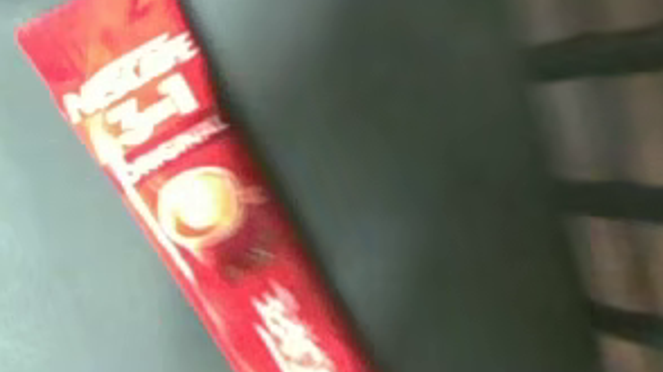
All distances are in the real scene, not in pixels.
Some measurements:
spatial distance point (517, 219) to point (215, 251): 3.2 inches.
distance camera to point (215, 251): 6.6 inches.
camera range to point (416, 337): 7.6 inches.
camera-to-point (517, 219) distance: 7.7 inches.
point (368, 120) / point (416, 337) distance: 2.3 inches.
